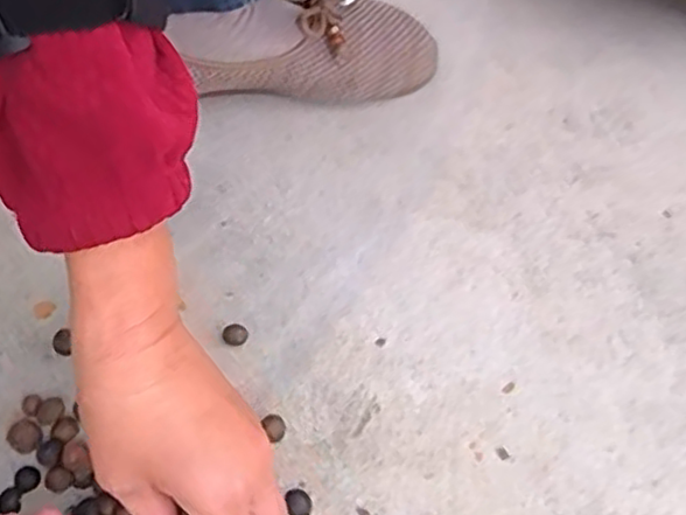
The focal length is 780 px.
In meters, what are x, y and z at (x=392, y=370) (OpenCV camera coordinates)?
(0.027, 0.065, 0.456)

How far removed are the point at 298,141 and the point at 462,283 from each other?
0.150 meters

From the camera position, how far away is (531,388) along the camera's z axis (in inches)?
17.90

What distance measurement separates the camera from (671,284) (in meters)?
0.492

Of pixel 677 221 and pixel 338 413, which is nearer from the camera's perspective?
pixel 338 413

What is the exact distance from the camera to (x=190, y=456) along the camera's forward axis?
1.021ft

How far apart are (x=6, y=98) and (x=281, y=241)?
24.2cm

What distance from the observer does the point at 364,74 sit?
518 mm

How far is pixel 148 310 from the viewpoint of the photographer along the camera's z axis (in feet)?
1.016

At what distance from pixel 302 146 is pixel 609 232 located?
203 mm

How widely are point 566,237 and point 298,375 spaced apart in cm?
19.0

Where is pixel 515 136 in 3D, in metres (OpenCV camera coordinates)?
(0.115, -0.083, 0.542)

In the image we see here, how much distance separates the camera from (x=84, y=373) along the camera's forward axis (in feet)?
1.004

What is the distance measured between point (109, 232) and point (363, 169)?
10.10 inches

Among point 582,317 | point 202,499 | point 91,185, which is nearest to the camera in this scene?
point 91,185

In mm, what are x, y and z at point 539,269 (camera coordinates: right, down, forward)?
(117, 7, 488)

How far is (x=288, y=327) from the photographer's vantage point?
46.6 cm

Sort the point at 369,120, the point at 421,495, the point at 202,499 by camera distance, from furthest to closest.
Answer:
the point at 369,120 > the point at 421,495 > the point at 202,499

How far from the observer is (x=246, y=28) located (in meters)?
0.494

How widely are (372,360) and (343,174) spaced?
0.426 feet

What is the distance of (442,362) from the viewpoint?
1.508 ft

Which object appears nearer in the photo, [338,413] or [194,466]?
[194,466]

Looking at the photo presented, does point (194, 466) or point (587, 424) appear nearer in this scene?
point (194, 466)
